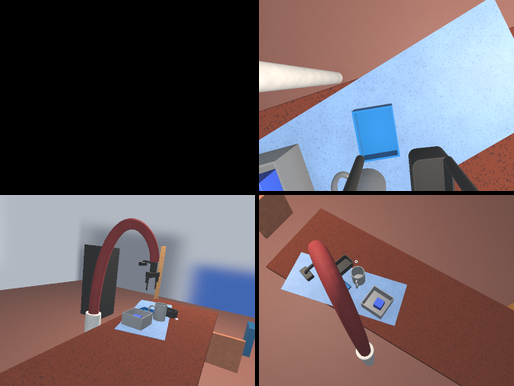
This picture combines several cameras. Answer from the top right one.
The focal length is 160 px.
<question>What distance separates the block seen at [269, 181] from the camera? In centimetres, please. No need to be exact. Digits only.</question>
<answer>28</answer>
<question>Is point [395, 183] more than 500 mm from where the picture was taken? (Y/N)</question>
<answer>N</answer>
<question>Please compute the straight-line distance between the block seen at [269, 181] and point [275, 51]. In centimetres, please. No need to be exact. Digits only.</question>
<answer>120</answer>
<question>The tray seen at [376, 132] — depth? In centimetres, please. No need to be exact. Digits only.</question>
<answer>30</answer>
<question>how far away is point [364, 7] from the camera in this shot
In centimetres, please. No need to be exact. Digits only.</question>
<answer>115</answer>
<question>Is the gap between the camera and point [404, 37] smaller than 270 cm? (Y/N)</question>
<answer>Y</answer>
